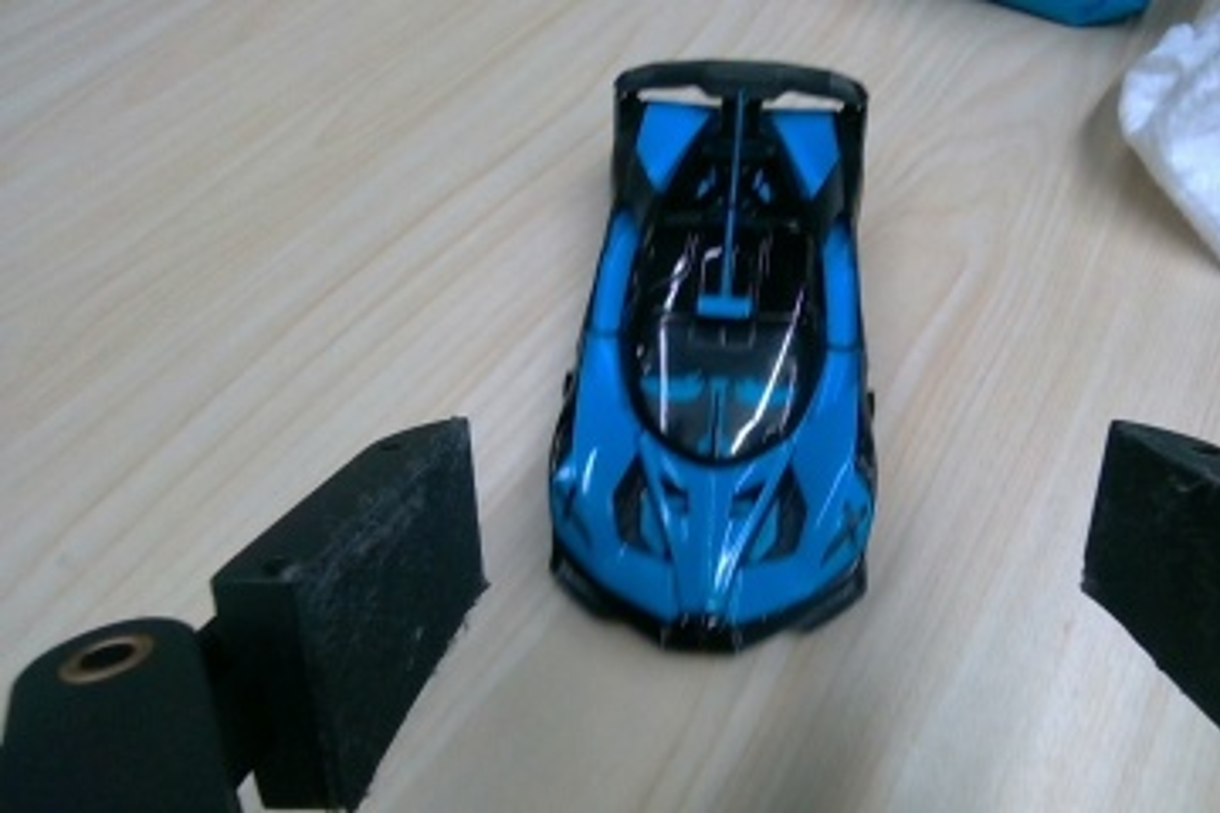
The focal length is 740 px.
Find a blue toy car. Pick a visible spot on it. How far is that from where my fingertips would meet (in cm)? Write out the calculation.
Where the fingertips would meet: at (781, 455), depth: about 11.4 cm
Blue toy car: at (709, 462), depth: about 15.0 cm
Ahead = object depth - fingertip depth = 15.0 - 11.4 = 3.6 cm
Right of the fingertips: about -1.1 cm
Down from the fingertips: about 0.4 cm
Straight-line distance = sqrt(ahead^2 + right^2 + down^2) = sqrt(3.6^2 + (-1.1)^2 + 0.4^2) = 3.8 cm
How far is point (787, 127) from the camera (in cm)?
19.1
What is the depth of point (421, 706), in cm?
14.7
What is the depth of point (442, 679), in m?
0.15
